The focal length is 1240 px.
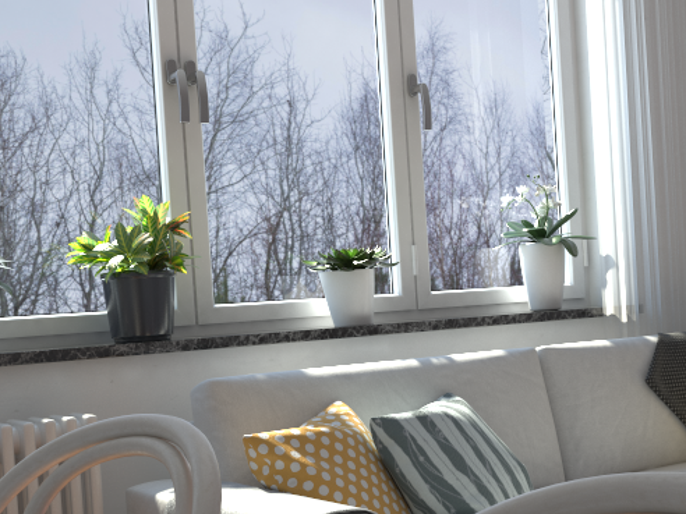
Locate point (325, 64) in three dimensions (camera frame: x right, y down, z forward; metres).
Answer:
(-0.05, -0.59, 3.85)

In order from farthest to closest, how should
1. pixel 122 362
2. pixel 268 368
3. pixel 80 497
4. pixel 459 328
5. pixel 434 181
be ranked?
1. pixel 434 181
2. pixel 459 328
3. pixel 268 368
4. pixel 122 362
5. pixel 80 497

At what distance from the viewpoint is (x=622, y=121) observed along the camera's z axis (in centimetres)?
402

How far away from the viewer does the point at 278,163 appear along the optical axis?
3739 mm

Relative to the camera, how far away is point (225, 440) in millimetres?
2932

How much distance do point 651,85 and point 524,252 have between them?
0.72 metres

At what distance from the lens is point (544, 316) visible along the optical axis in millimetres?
3869

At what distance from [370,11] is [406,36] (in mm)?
138

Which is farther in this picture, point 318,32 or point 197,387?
point 318,32

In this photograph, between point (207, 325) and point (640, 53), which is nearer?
point (207, 325)

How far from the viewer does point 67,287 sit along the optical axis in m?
3.38

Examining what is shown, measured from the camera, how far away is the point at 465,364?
333 cm

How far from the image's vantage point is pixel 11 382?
3030 mm

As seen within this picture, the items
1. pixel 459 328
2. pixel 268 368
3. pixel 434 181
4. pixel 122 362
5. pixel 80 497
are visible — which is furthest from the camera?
pixel 434 181

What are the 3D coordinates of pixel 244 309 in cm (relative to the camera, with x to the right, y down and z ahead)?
(-28, 15, 361)

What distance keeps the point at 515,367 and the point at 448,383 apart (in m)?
0.25

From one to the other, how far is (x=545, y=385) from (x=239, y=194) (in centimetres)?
105

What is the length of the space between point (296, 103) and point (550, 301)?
1.04m

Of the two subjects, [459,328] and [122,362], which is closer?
[122,362]

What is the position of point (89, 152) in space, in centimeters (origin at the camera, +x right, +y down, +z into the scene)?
(-69, -28, 344)

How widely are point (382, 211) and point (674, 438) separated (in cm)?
114

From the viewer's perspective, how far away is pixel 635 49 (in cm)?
406

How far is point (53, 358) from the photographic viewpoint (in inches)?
120
